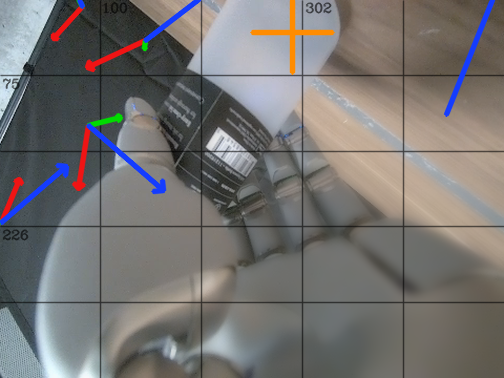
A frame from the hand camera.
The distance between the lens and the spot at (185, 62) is 56 centimeters.
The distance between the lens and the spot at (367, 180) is 35 centimeters.
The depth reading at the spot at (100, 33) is 65 centimeters.
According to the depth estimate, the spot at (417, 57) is 12 centimeters from the camera.
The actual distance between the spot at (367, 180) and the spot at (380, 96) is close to 20 centimeters.
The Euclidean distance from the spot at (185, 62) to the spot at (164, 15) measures 13 centimeters.
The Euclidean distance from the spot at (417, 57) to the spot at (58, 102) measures 88 centimeters.
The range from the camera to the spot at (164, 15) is 43 centimeters.
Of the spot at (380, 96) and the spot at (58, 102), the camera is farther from the spot at (58, 102).
